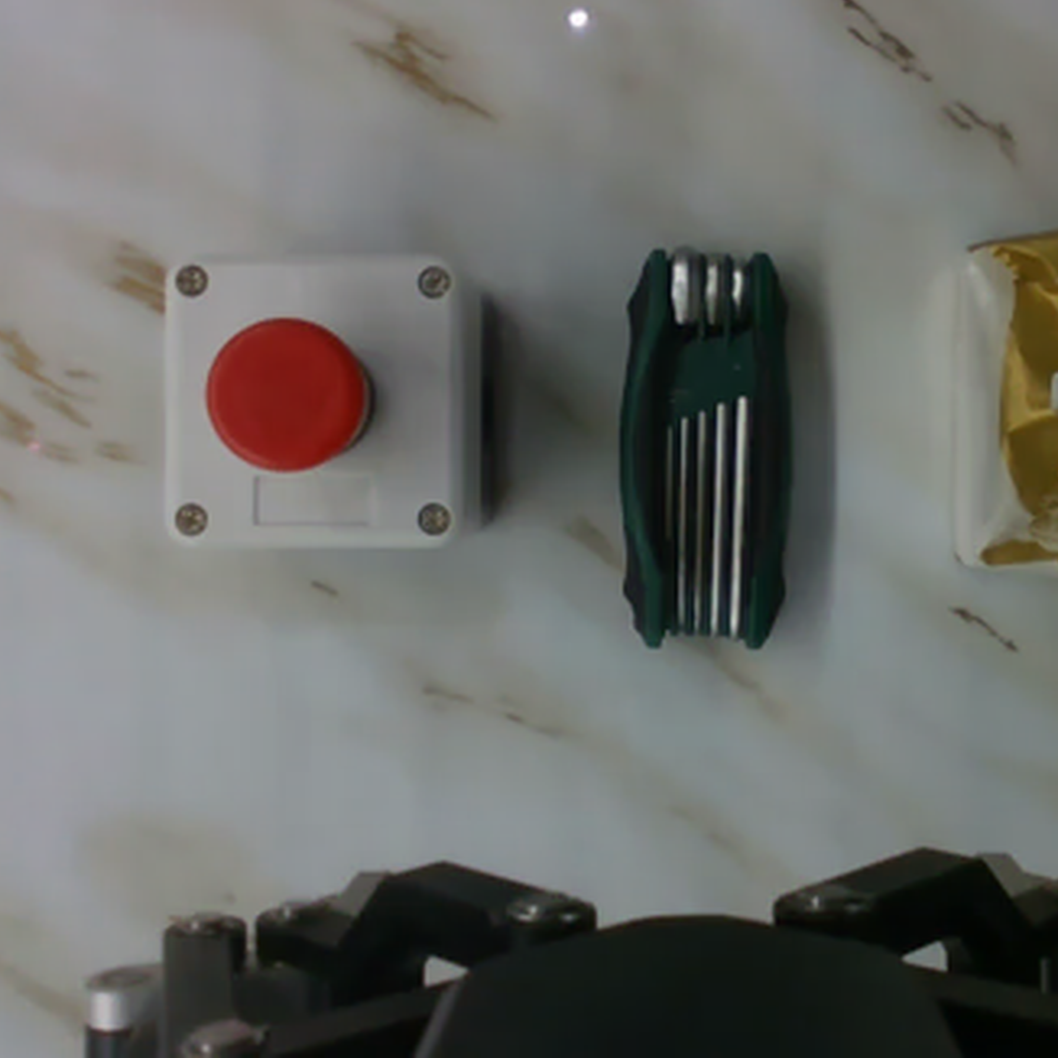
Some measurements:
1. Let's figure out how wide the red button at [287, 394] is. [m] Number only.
0.034
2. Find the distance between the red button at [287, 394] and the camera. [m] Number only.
0.322
